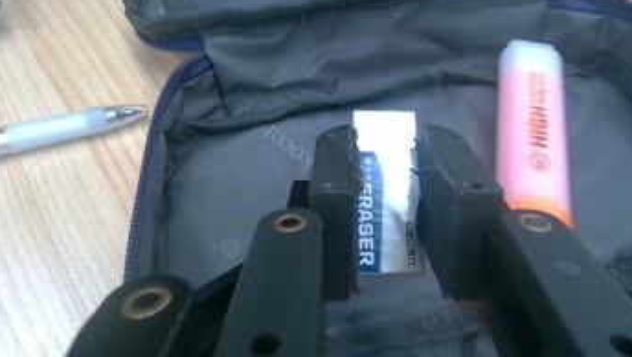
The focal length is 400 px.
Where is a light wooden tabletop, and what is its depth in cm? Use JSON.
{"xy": [37, 227], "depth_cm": 15.4}
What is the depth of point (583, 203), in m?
0.150
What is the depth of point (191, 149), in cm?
16.1
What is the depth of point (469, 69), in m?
0.185
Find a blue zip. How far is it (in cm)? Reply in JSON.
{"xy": [237, 109], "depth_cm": 17.2}
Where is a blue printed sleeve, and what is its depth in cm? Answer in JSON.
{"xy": [383, 183], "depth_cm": 9.6}
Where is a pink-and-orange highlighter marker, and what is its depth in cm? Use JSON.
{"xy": [533, 137], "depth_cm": 14.8}
